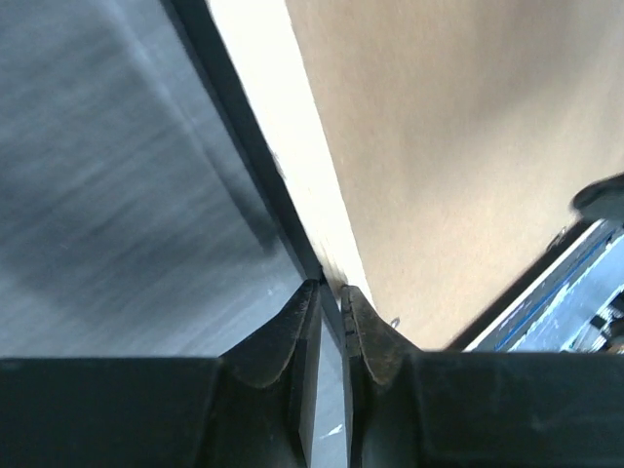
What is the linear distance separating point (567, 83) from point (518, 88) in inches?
1.89

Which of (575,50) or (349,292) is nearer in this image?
(349,292)

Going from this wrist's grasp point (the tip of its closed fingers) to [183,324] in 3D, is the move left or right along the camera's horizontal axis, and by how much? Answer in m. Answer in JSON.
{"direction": "left", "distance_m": 0.048}

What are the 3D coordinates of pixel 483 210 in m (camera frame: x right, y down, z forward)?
(0.091, -0.013, 0.218)

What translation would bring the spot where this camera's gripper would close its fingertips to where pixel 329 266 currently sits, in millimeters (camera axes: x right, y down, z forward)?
(0, -8, -7)

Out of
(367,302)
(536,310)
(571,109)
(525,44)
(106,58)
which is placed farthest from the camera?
(536,310)

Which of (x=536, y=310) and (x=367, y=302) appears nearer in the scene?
(x=367, y=302)

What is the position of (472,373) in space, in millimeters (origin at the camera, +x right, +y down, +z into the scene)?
(13, 11, 32)

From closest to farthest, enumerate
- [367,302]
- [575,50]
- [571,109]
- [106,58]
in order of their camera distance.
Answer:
[106,58], [367,302], [575,50], [571,109]

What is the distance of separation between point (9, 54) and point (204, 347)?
0.107m

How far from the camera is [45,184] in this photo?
92mm

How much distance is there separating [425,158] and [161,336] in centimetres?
11.4

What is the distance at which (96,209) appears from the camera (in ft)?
0.333

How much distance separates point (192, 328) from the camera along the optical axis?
144 mm

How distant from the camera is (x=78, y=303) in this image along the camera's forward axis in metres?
0.113

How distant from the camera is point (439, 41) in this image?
0.131m

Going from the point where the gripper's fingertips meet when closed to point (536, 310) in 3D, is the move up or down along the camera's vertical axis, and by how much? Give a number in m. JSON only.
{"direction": "down", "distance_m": 0.068}

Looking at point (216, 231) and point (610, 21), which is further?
point (610, 21)

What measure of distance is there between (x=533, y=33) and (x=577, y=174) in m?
0.159

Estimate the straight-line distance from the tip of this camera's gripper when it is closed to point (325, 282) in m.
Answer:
0.013

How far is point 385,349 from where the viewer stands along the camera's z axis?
8.3cm

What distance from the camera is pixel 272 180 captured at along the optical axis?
0.125m

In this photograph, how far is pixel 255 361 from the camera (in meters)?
0.077

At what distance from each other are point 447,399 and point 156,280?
10.8 centimetres

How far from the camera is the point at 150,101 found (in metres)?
0.095

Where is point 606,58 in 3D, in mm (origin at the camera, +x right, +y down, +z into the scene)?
(155, -92, 212)

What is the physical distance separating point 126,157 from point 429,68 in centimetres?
9.5
